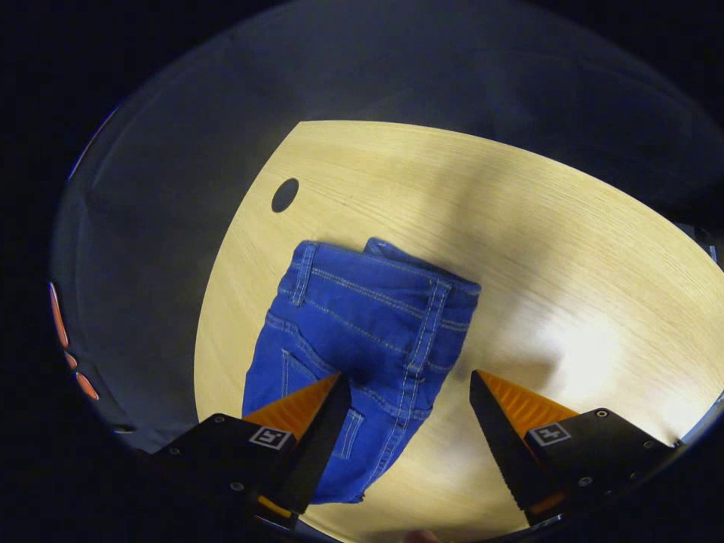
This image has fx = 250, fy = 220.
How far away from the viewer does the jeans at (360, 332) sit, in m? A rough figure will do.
0.18

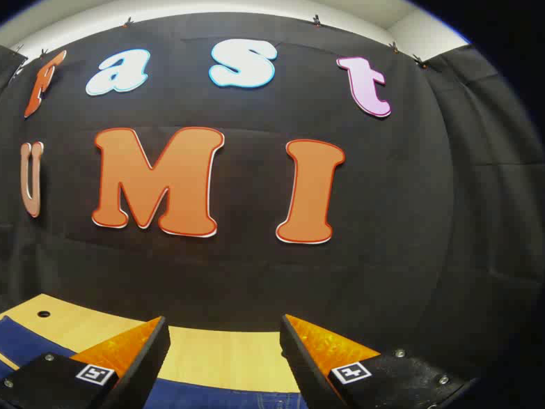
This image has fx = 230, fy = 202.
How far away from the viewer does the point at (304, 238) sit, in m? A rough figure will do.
0.60

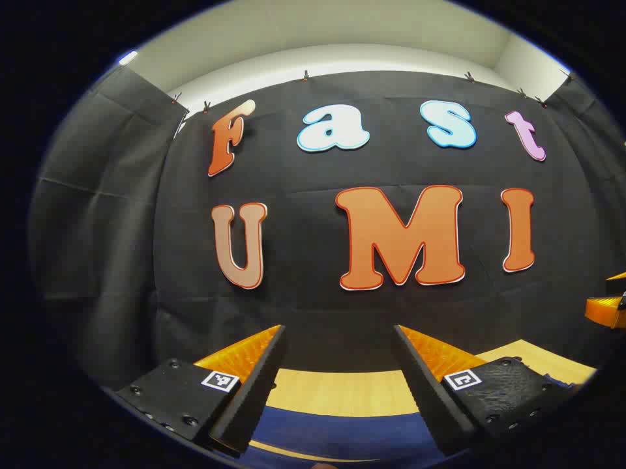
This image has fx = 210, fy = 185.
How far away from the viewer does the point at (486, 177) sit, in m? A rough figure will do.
0.49

